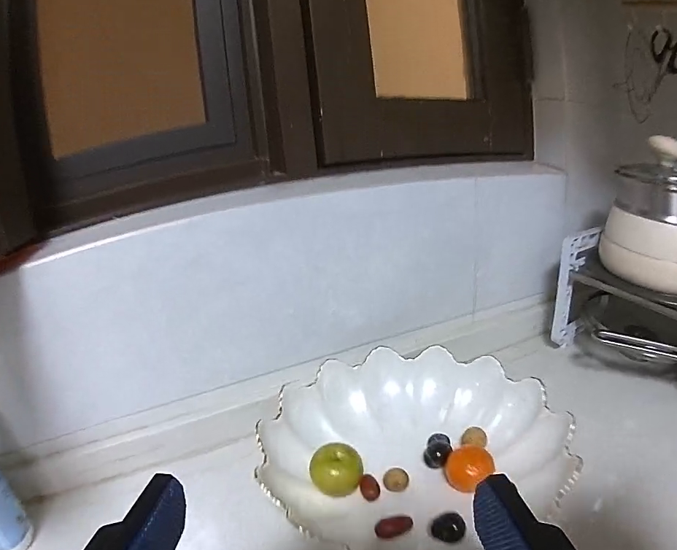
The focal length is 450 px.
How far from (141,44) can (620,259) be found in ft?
2.096

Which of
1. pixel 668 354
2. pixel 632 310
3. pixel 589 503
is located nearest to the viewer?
pixel 589 503

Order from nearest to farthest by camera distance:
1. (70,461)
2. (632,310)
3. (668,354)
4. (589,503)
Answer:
(589,503), (70,461), (668,354), (632,310)

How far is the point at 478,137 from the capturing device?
23.37 inches

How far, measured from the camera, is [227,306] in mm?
438

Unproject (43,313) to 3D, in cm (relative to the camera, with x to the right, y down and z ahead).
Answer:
(-27.6, 2.4, 35.6)

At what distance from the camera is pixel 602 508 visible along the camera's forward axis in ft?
1.041

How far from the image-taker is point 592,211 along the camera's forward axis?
2.090ft

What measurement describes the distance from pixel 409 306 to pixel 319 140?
8.83 inches

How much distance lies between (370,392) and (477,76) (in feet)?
1.518

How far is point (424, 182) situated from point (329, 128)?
0.407ft

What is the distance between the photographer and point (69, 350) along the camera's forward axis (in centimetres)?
37.6

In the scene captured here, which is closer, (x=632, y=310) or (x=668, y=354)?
(x=668, y=354)

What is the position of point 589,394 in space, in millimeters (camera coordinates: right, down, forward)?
(317, 137, 485)

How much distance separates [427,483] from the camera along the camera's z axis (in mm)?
372

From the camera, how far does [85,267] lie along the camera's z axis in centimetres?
36.6

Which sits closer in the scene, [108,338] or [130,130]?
[108,338]

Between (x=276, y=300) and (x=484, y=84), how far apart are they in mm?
424

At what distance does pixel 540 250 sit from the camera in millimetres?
611

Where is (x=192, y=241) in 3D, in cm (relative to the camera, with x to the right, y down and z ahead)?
(-13.6, -3.5, 40.7)

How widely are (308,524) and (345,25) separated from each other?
0.519 m

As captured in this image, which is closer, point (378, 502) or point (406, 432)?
point (378, 502)

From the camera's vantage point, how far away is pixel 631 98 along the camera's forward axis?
0.519m
